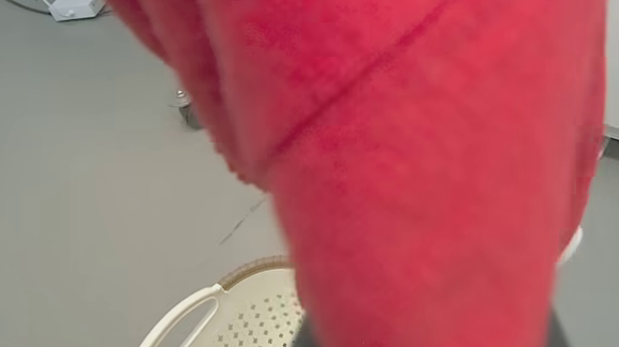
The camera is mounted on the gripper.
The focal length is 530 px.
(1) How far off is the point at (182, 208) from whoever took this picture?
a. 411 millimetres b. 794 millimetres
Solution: b
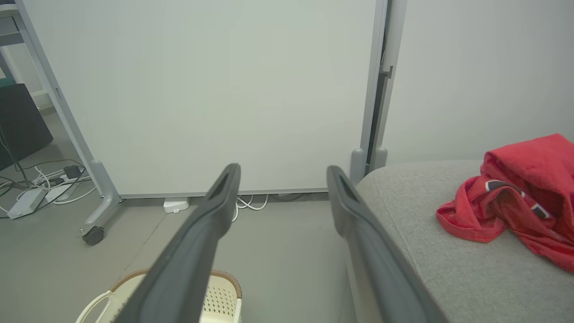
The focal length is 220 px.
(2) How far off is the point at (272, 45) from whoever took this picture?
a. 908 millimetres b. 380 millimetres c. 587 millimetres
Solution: c
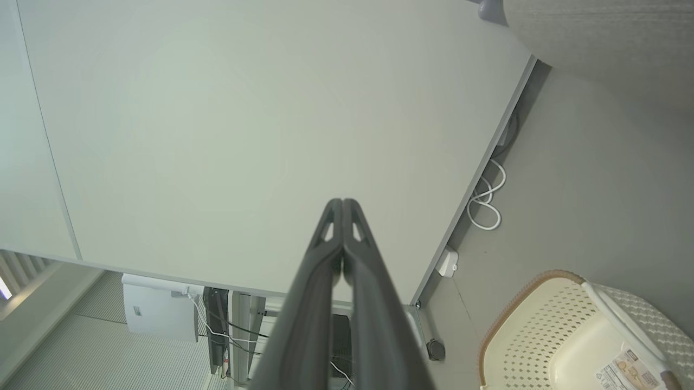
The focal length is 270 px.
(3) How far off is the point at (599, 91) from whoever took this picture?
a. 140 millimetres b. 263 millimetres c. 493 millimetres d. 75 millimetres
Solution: c
